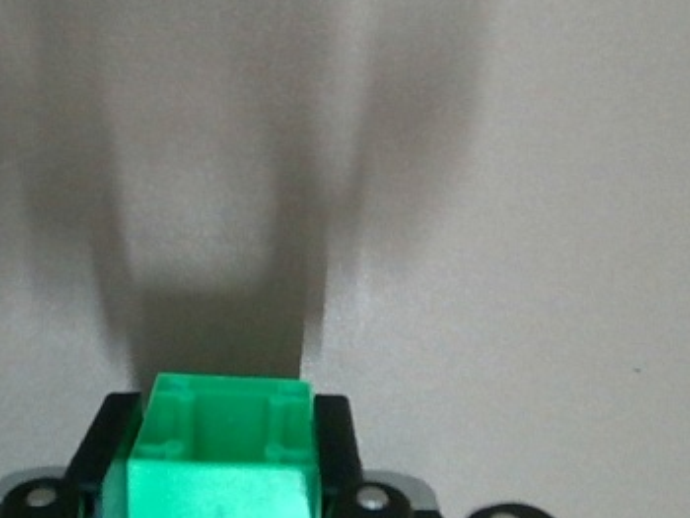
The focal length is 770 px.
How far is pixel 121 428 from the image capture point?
145 mm

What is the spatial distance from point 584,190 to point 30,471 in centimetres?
14.1

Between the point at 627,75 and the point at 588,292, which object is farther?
the point at 588,292

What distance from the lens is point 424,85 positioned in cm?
16.5

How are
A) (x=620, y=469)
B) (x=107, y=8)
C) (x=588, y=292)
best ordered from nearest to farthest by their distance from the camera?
1. (x=107, y=8)
2. (x=588, y=292)
3. (x=620, y=469)

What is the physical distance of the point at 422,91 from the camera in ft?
0.541

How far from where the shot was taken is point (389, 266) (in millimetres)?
180

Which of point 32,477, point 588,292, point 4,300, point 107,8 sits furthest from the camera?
point 588,292

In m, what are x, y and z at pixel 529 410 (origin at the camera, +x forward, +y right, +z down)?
(0.202, 0.046, 0.038)

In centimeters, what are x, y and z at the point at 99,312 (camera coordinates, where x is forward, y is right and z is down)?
(17.4, -5.7, 1.2)

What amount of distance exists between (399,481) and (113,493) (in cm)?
8.3

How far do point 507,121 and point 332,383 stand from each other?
7.5 cm

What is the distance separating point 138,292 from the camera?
0.174 meters

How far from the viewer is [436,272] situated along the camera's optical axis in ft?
0.598

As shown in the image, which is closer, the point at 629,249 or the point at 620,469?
the point at 629,249

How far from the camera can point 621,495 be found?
0.217 meters

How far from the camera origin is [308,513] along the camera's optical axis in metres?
0.135

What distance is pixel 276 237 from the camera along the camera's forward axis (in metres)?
0.173

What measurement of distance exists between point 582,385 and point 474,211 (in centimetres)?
5.6

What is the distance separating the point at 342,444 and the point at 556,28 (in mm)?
97

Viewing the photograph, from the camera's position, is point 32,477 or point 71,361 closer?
point 32,477

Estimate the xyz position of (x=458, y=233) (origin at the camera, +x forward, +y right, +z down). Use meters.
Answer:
(0.179, 0.026, -0.006)

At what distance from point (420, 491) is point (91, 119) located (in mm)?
119
